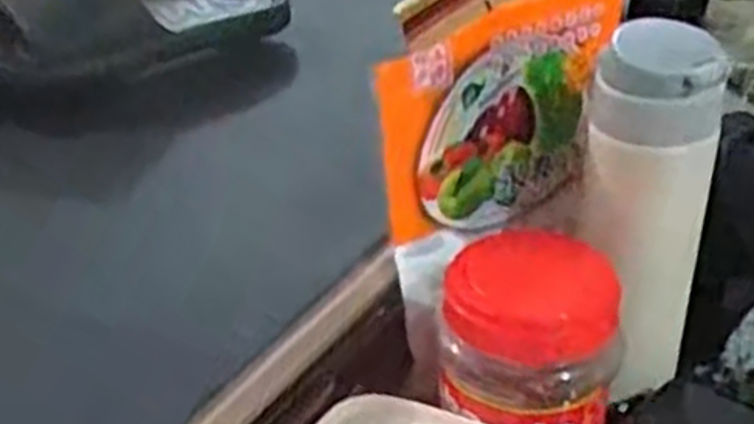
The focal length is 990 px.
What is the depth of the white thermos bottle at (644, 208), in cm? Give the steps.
Opposite edges: (671, 19), (610, 400)
Actual size: about 20.8 cm
Apparent size = sqrt((671 - 610)^2 + (400 - 19)^2) = 386 px
Distance from the camera = focal length * actual size / apparent size = 990 * 20.8 / 386 = 53.3 cm
